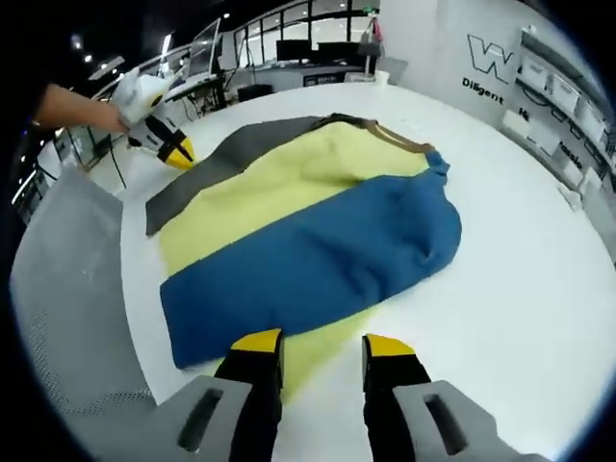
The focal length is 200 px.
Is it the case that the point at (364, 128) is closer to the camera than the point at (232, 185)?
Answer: Nope.
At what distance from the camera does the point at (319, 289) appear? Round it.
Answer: 6 inches.
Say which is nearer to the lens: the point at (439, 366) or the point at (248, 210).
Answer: The point at (439, 366).
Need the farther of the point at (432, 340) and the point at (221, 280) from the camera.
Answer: The point at (221, 280).
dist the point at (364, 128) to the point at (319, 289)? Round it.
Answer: 12 inches.
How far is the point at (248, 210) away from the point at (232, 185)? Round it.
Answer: 2 inches.
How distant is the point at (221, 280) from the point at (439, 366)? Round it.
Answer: 7 inches.
